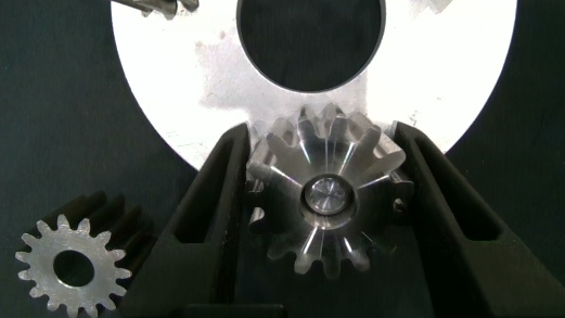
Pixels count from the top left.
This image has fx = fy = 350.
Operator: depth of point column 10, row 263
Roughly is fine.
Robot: 16 centimeters
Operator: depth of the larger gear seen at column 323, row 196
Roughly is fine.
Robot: 10 centimeters
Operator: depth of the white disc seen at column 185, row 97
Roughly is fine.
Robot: 12 centimeters
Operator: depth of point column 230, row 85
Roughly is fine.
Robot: 12 centimeters
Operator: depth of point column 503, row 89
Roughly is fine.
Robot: 13 centimeters
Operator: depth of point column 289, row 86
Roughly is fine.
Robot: 13 centimeters
